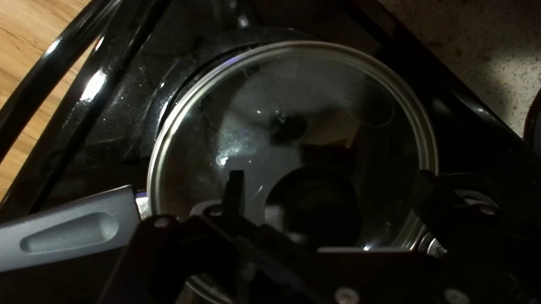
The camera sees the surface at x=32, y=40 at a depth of 98.9 centimeters.
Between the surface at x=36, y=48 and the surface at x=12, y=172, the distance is 45.2 centimeters.
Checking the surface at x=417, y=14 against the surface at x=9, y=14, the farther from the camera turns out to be the surface at x=9, y=14.
